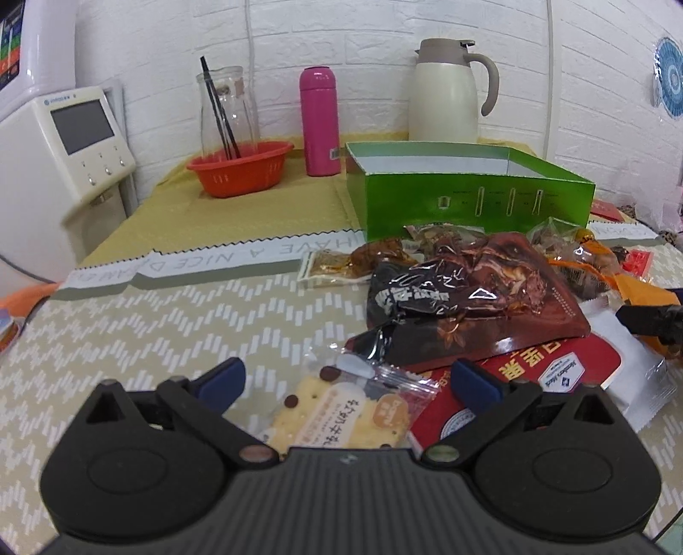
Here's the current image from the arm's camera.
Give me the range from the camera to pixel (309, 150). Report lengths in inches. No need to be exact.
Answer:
21 in.
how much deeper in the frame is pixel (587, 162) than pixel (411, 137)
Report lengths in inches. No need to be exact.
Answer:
5 in.
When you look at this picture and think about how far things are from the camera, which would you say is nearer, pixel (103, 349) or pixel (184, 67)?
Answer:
Pixel (103, 349).
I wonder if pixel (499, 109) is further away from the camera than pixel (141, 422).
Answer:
Yes.
